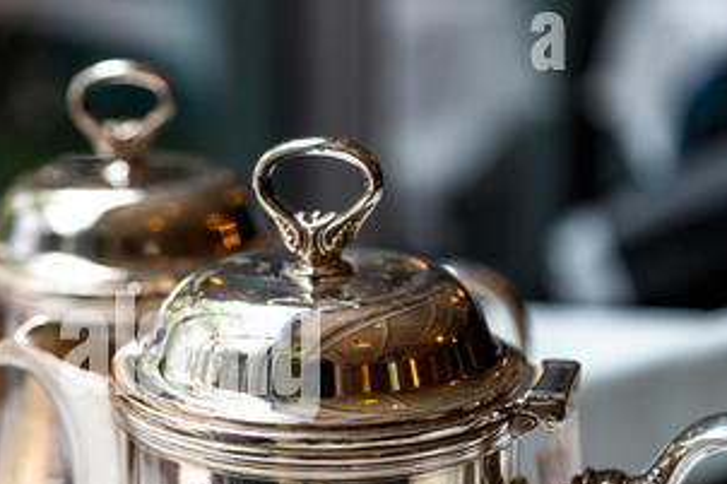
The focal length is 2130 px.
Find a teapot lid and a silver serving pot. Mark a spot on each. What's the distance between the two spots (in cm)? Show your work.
Teapot lid: pixel (321, 333), depth ≈ 48.5 cm
Silver serving pot: pixel (85, 287), depth ≈ 59.5 cm
Offset in the image plane ≈ 6.1 cm
Depth offset = 59.5 - 48.5 = 11.0 cm
Distance = sqrt(offset in the image plane^2 + depth offset^2) = sqrt(6.1^2 + 11.0^2) = 12.6 cm
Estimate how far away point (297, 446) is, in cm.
47.2
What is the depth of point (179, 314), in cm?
50.8
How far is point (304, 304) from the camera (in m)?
0.492
